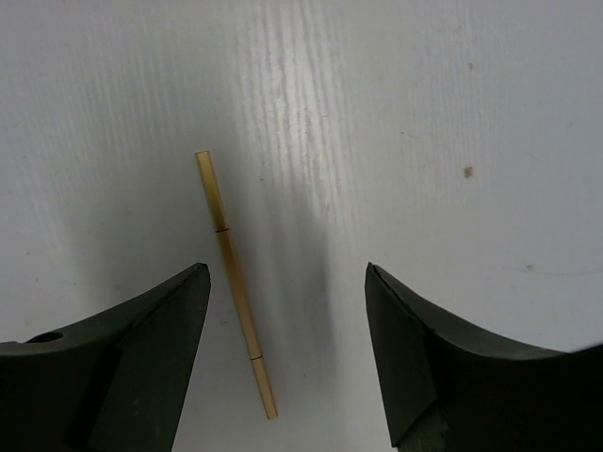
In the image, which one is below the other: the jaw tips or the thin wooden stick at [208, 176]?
the jaw tips
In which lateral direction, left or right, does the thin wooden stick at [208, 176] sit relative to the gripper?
left
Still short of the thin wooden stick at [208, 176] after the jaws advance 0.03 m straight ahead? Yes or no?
yes
